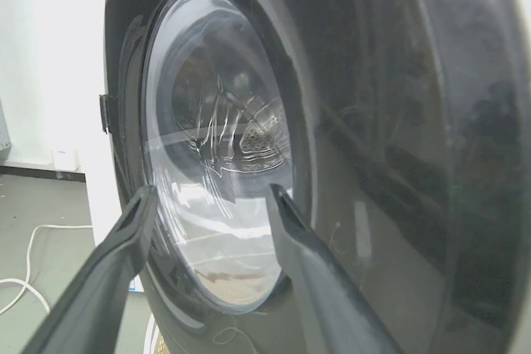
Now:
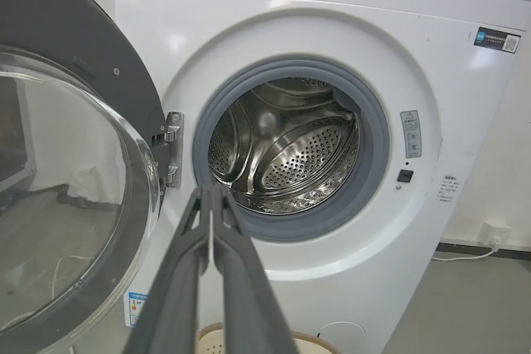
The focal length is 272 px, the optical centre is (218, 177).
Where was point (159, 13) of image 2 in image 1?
out of view
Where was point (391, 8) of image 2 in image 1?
out of view
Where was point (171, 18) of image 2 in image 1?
out of view
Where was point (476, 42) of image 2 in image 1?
out of view
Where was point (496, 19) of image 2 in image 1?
out of view
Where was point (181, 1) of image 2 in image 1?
out of view
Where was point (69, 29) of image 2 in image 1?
out of view
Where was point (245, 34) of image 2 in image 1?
out of view
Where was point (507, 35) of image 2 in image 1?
out of view
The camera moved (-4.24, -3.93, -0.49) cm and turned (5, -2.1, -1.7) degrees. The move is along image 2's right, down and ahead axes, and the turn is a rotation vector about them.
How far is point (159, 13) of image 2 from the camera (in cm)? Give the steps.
Same point in image 1: out of view, so can't triangulate
Depth: about 40.0 cm
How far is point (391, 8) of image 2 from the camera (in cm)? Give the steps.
Same point in image 1: out of view, so can't triangulate
Depth: about 36.8 cm
